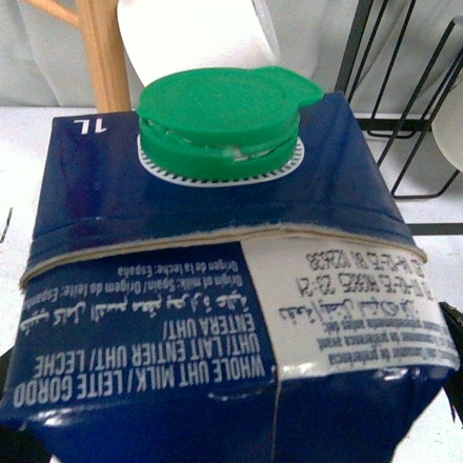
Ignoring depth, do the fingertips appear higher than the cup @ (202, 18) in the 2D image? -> No
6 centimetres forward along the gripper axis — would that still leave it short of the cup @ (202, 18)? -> Yes
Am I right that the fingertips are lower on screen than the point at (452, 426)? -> No
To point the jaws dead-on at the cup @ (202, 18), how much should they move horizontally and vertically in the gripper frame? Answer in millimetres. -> Left by 13 millimetres, up by 52 millimetres
